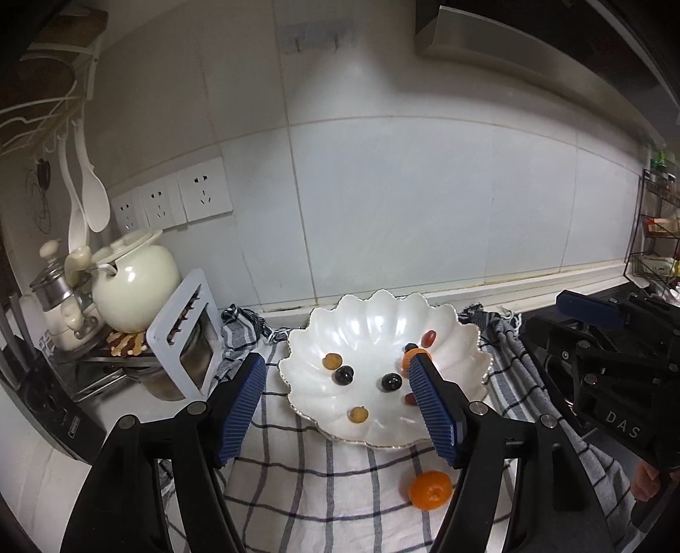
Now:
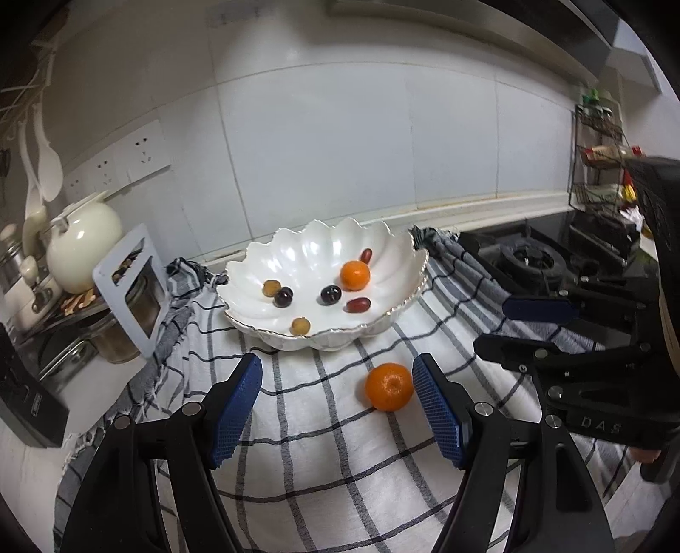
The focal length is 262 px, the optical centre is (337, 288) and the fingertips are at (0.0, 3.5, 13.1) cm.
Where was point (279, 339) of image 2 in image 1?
[336, 427]
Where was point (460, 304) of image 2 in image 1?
[509, 409]
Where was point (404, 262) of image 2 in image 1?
[466, 356]
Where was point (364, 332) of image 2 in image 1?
[418, 432]
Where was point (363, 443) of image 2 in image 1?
[396, 531]
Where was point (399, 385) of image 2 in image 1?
[440, 494]
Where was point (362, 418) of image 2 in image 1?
[401, 510]
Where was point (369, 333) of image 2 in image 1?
[423, 433]
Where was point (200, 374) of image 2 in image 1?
[252, 440]
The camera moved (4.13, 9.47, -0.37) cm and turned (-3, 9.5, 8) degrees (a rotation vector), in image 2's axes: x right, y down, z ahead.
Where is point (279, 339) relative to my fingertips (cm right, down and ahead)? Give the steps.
In image 1: (336, 427)
Lens distortion: too large to triangulate
Depth by eye ≈ 24.4 cm
Right of the camera ≈ -5.5 cm
Down from the camera ≈ 4.9 cm
Offset = (right, down, depth) - fingertips = (-5.5, 4.9, 24.4) - (0.0, 3.5, 13.1) = (-5.5, 1.4, 11.3) cm
If I closed now, would that point be between the fingertips? no
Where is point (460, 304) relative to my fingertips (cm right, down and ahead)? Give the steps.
In image 1: (509, 409)
Lens distortion: too large to triangulate
Depth by eye ≈ 31.0 cm
Right of the camera ≈ 15.9 cm
Down from the camera ≈ 2.0 cm
Offset = (right, down, depth) - fingertips = (15.9, 2.0, 31.0) - (0.0, 3.5, 13.1) = (15.9, -1.5, 17.9) cm
If I closed now, would that point be between the fingertips? no
